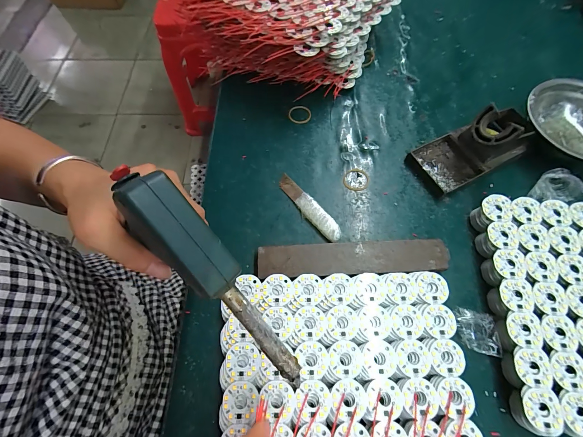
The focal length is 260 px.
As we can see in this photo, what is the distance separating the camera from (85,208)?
0.187m

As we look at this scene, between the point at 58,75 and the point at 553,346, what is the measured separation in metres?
2.040

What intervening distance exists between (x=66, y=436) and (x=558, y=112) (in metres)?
0.663

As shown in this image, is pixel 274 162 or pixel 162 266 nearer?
pixel 162 266

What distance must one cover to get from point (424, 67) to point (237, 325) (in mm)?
447

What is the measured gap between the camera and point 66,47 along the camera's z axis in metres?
1.531

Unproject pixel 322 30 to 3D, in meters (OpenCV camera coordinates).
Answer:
(0.036, -0.221, 0.308)

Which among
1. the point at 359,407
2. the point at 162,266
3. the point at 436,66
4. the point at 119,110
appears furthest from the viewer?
the point at 119,110

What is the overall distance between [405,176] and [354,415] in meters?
0.263

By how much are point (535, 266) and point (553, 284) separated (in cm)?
2.2

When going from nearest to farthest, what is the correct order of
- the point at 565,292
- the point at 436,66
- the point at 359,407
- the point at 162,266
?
the point at 162,266 < the point at 359,407 < the point at 565,292 < the point at 436,66

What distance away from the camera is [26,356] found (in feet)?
0.569

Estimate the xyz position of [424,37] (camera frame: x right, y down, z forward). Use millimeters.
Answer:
(220, -300, 431)

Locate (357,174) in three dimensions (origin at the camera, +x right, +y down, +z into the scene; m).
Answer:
(0.084, -0.056, 0.333)

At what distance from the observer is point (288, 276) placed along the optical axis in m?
0.267

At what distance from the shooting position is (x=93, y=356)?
257mm

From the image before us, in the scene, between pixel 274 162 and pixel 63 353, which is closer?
pixel 63 353

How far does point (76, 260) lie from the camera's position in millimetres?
259

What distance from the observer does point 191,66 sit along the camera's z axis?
115.6 centimetres

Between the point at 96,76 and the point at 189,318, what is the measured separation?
162.3cm

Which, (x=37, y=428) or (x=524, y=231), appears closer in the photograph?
(x=37, y=428)

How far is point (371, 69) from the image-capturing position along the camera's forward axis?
1.327 ft

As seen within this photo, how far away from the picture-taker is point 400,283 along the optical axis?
26.2 centimetres
